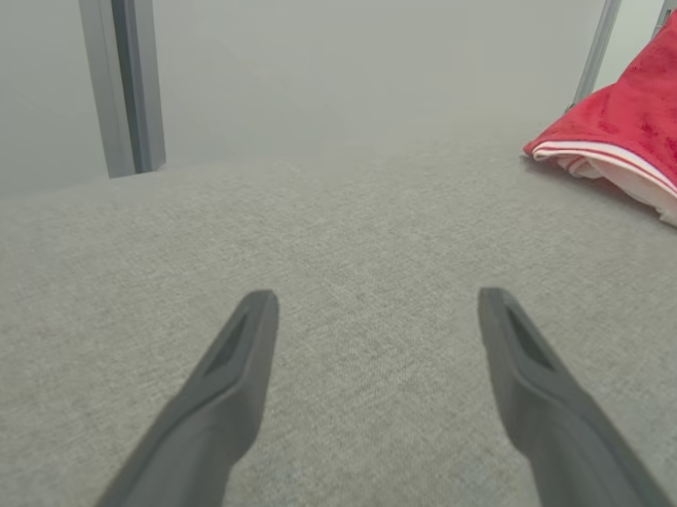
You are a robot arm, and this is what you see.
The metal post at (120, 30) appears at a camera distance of 20.9 inches.
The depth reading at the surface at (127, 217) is 10.5 inches.
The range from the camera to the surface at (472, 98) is 35.3 inches.
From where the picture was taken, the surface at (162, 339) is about 7.4 inches away.
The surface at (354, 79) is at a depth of 28.7 inches.
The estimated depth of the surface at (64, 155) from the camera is 21.2 inches.
